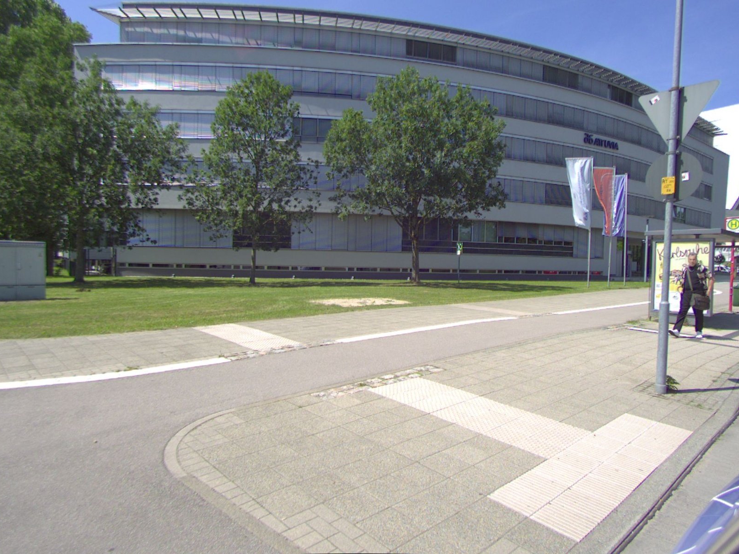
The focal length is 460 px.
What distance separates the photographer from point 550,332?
937 cm

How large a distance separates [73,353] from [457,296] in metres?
12.8

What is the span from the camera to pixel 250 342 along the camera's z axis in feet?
24.4

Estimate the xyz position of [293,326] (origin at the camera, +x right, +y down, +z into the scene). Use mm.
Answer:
(-1508, 939, 9097)

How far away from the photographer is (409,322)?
33.5ft

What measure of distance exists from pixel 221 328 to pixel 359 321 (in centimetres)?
292

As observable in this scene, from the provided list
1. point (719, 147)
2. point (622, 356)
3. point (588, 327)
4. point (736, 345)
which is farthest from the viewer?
point (719, 147)

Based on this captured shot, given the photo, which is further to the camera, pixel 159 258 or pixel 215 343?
pixel 159 258

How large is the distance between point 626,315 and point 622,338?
4957 mm

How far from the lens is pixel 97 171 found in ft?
78.6

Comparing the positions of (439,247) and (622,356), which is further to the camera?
(439,247)

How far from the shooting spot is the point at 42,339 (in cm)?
731

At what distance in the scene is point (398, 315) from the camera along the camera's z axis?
1121cm

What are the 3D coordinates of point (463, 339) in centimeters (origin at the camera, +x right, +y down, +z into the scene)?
(169, 108, 831)

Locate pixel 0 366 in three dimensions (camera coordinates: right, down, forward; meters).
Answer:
(-4.63, 1.08, 5.66)

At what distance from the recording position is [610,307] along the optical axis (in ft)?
49.7

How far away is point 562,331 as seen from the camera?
371 inches

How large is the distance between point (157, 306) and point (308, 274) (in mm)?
22355

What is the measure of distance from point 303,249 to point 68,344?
26.8m

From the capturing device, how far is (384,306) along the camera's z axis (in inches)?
500

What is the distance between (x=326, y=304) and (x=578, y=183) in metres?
19.3

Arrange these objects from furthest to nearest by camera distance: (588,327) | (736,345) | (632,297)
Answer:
(632,297)
(588,327)
(736,345)
